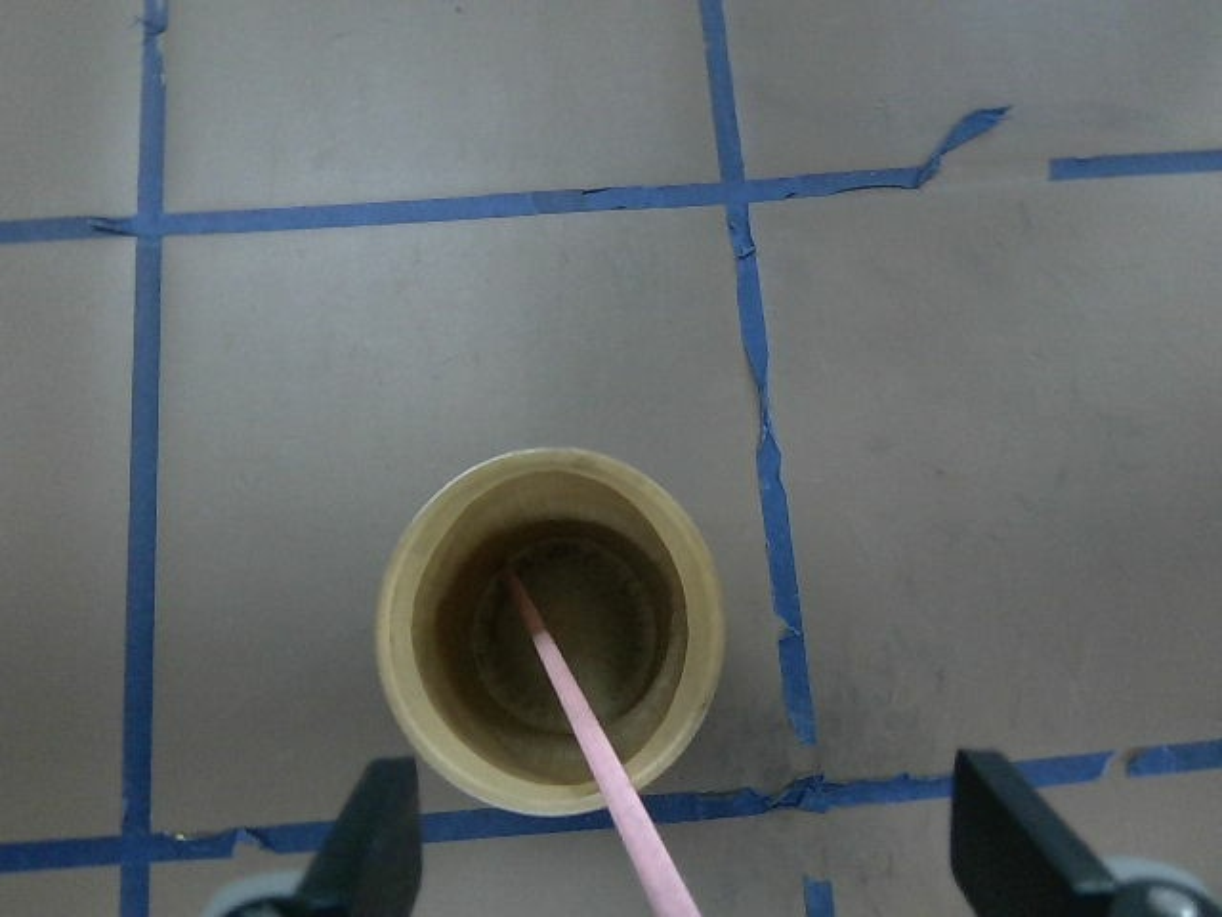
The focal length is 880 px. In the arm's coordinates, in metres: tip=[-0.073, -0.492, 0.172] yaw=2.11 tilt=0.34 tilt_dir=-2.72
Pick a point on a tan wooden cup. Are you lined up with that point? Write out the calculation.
Tan wooden cup: at (413, 648)
Going straight down, the gripper lands at: (662, 762)
Error right in the picture: about -0.059 m
Error up in the picture: about 0.027 m
Picture right, in the arm's axes = (cos(yaw), sin(yaw)) = (cos(2.11), sin(2.11)) = (-0.513, 0.858)
Picture up, in the arm's axes = (-sin(yaw), cos(yaw)) = (-0.858, -0.513)
Move = error right * picture right + error up * picture up = -0.059 * (-0.513, 0.858) + 0.027 * (-0.858, -0.513) = (0.007, -0.064) m
Target = tip + move = (-0.073, -0.492) + (0.007, -0.064) = (-0.066, -0.556) m
Distance to move = sqrt(0.007^2 + (-0.064)^2) = 0.064 m
Lined up (within 0.02 m)? 0.064 >= 0.02, so no
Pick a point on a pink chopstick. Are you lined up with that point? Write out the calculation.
Pink chopstick: at (573, 707)
Going straight down, the gripper lands at: (662, 762)
Error right in the picture: about -0.021 m
Error up in the picture: about 0.012 m
Picture right, in the arm's axes = (cos(yaw), sin(yaw)) = (cos(2.11), sin(2.11)) = (-0.513, 0.858)
Picture up, in the arm's axes = (-sin(yaw), cos(yaw)) = (-0.858, -0.513)
Move = error right * picture right + error up * picture up = -0.021 * (-0.513, 0.858) + 0.012 * (-0.858, -0.513) = (0.000, -0.024) m
Target = tip + move = (-0.073, -0.492) + (0.000, -0.024) = (-0.073, -0.516) m
Distance to move = sqrt(0.000^2 + (-0.024)^2) = 0.024 m
Lined up (within 0.02 m)? 0.024 >= 0.02, so no
